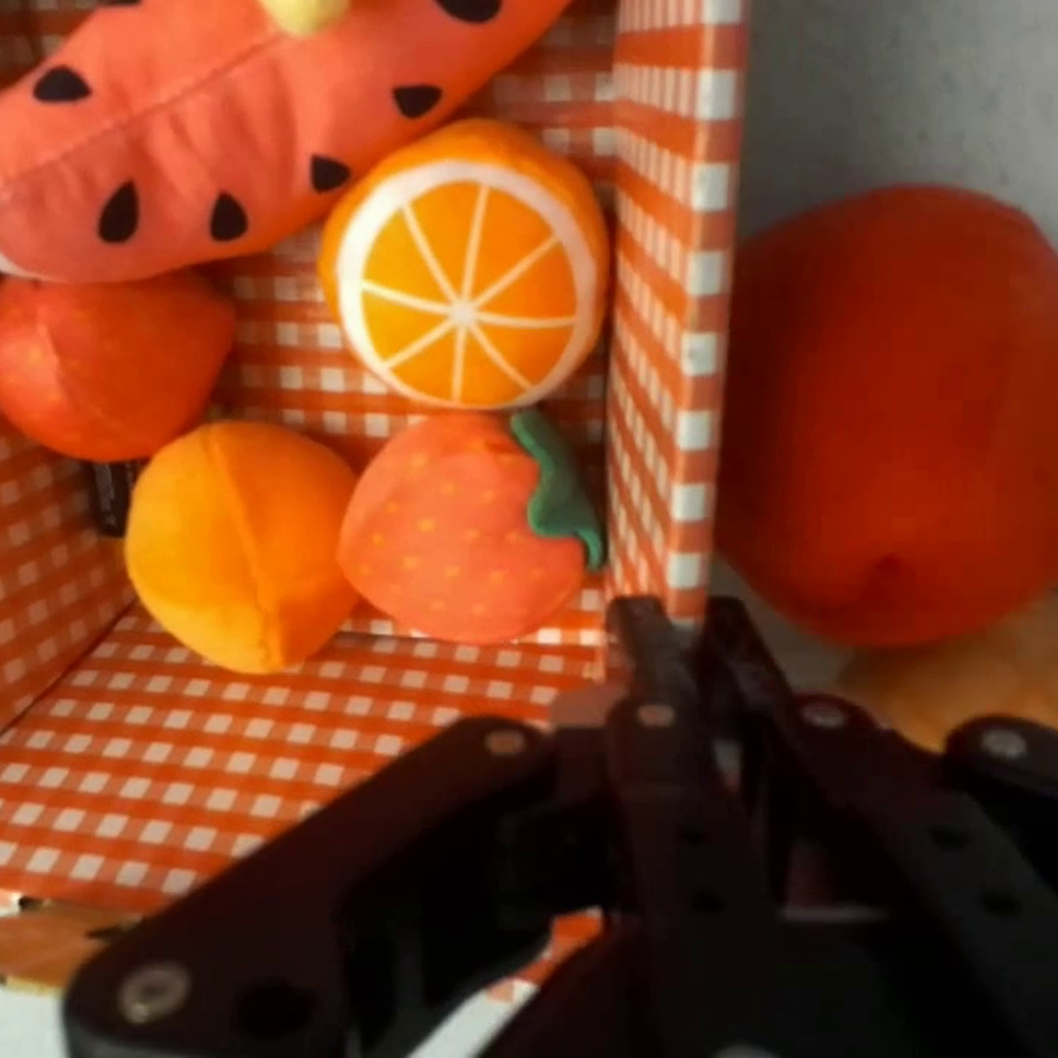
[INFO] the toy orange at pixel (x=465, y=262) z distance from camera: 0.19 meters
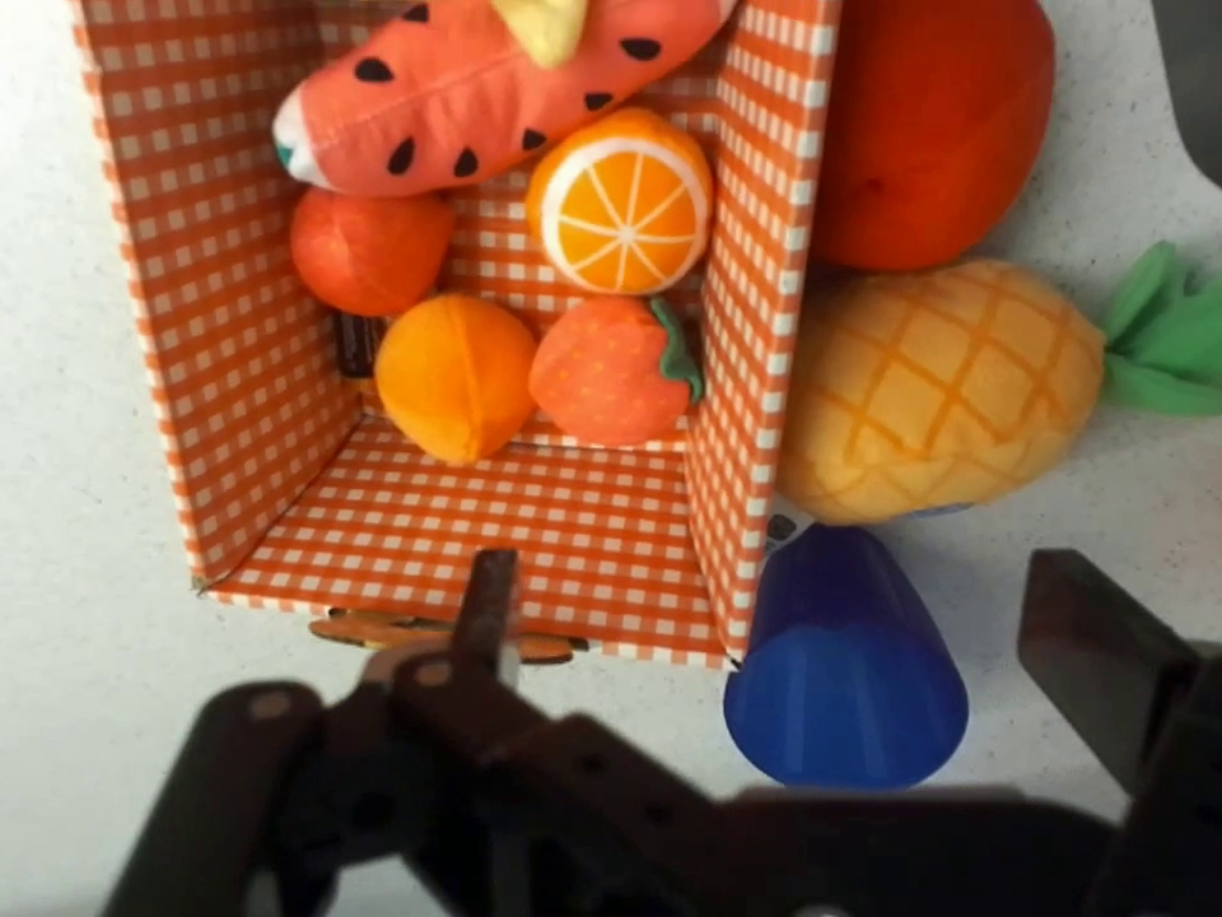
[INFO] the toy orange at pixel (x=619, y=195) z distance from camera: 0.27 meters
